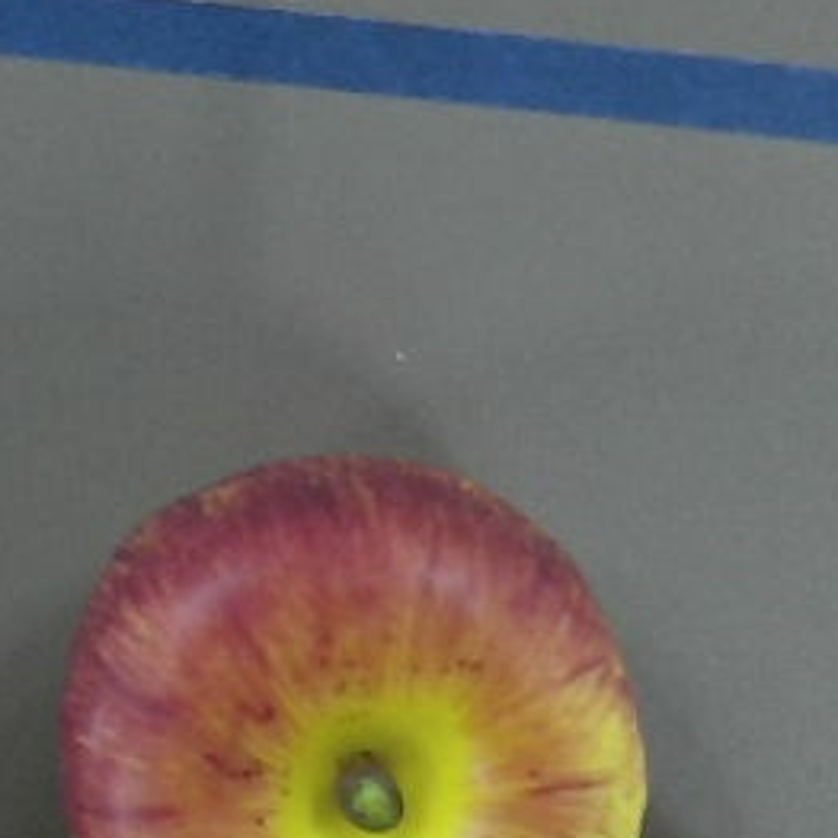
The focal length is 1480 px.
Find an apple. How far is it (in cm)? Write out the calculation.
Location: (353, 759)
Edges: (66, 780), (630, 699)
Span in pixels = √((630 - 66)² + (780 - 699)²) = 570 px
Actual span ≈ 6.2 cm
Depth = focal length · actual span / span in pixels = 1480 · 6.2 / 570 = 16.1 cm
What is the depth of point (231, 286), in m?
0.210
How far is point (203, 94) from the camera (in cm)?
20.6
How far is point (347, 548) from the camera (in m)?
0.157
